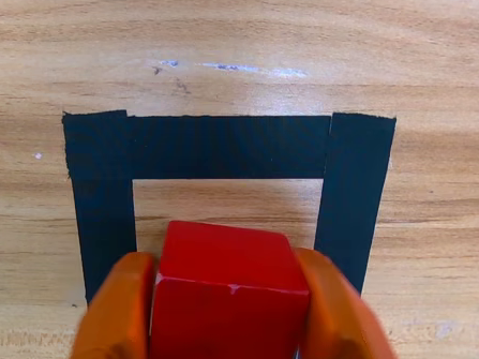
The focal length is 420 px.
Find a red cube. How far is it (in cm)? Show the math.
Pixel: (231, 293)
Edges: (154, 295), (306, 311)
Size in pixels = √((306 − 154)² + (311 − 295)²) = 153 px
Actual size ≈ 4.0 cm
Distance from the camera = focal length × actual size ÷ size in pixels = 420 × 4.0 ÷ 153 = 11.0 cm
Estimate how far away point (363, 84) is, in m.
0.125
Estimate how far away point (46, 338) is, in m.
0.165
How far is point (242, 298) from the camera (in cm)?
10.8
